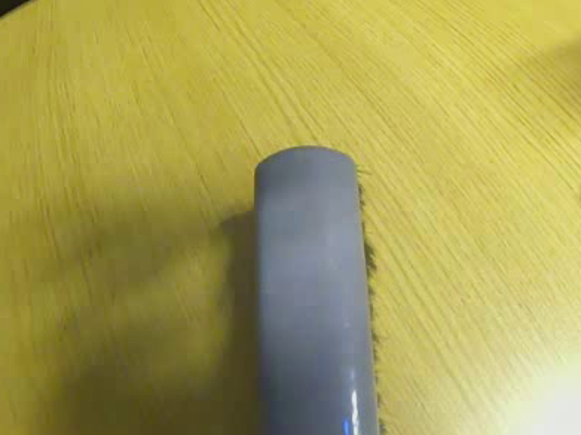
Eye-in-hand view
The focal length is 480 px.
In the real scene, the spot at (173, 426) and the spot at (511, 193) are separated by 0.18m, point to point.
The range from the camera to the spot at (489, 103) is 0.22m.
The Euclidean distance from the spot at (201, 434) to the spot at (489, 103) measures 0.21m.
A straight line from the spot at (410, 431) to the spot at (30, 98) would be 0.30m long.
The spot at (511, 193) has a depth from the camera of 0.19m.
